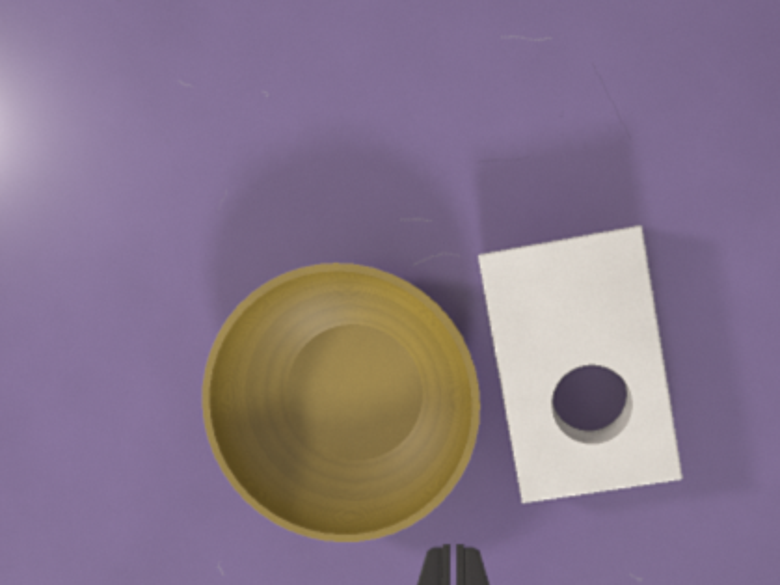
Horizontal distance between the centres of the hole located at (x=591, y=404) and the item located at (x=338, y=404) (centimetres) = 7.1
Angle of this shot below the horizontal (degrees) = 79
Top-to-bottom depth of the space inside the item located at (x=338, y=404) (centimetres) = 2.0
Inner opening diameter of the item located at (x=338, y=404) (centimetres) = 7.6
